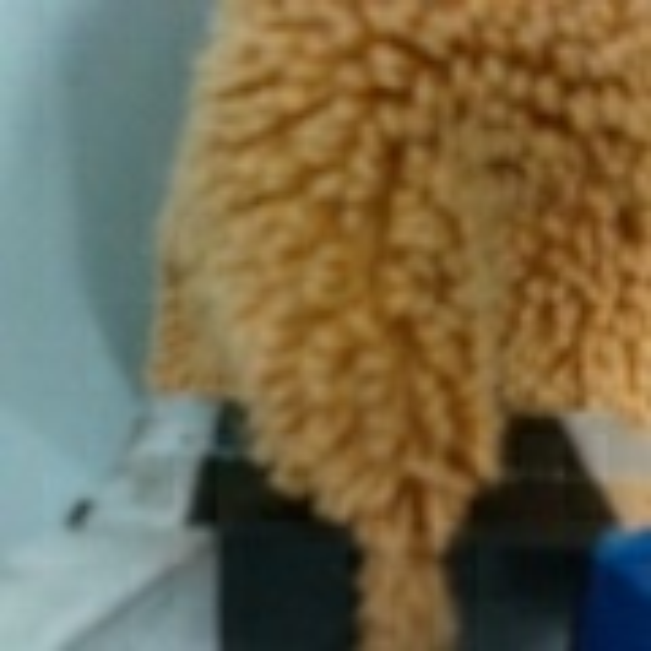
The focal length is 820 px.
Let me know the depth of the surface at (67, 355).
0.094 meters

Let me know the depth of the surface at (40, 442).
0.098 meters

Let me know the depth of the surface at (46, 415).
0.096 meters

